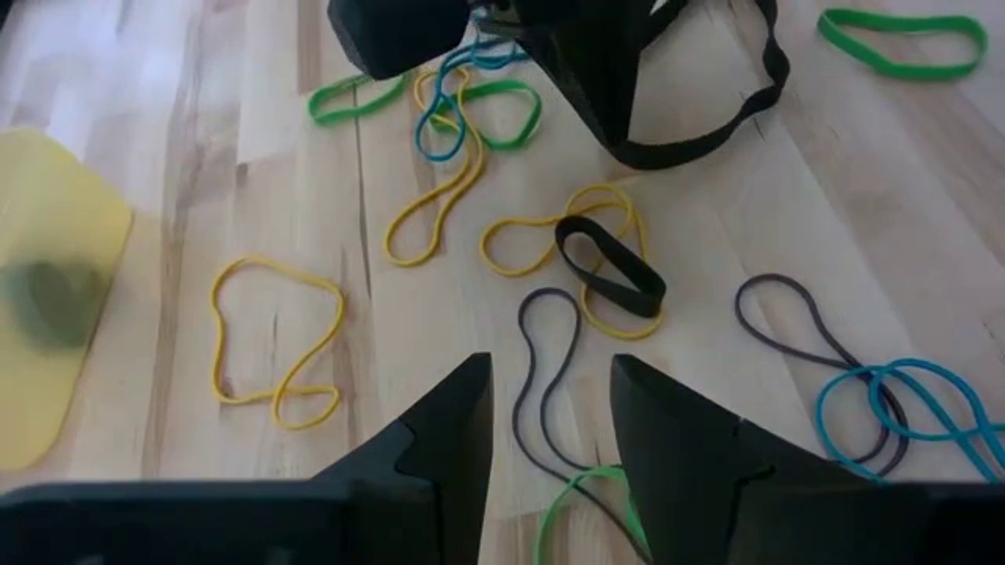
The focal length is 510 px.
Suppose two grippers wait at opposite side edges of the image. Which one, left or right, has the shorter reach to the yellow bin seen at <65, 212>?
Left

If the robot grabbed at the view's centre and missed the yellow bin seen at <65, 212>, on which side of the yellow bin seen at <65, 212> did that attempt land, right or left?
Right

